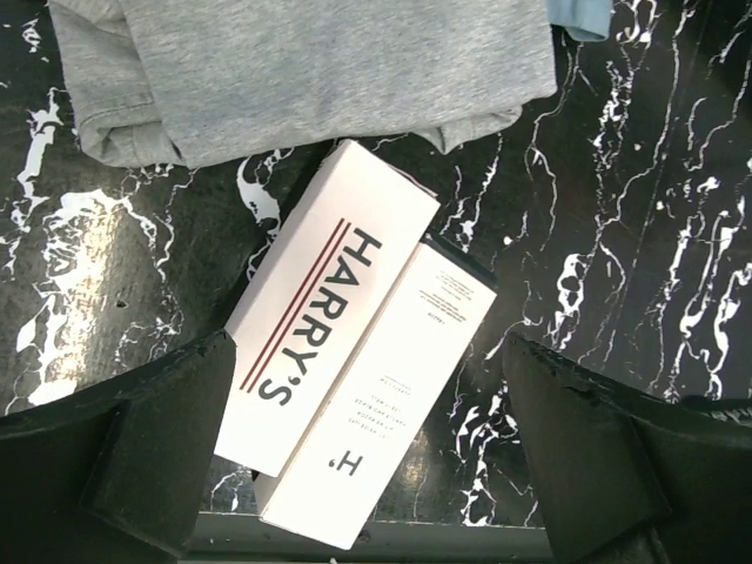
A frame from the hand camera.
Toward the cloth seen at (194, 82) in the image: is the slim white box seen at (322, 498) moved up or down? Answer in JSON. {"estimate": "up"}
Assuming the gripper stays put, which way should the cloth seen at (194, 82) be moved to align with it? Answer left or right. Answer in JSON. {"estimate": "right"}
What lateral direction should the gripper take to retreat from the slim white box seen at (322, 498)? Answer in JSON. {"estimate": "right"}
